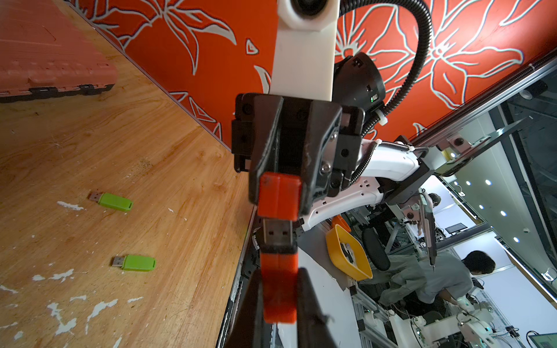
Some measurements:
the spot at [378, 37] → the spot at [277, 262] length (millimeters) ... 656
the spot at [507, 134] depth from viewpoint (millimeters) ... 509
deeper of the spot at [378, 37] and the spot at [278, 58] ... spot at [378, 37]
the spot at [284, 102] distance to camera (millimeters) ... 152
depth of the spot at [178, 64] (millimeters) ... 613
the spot at [55, 132] distance from lens (millimeters) ... 318
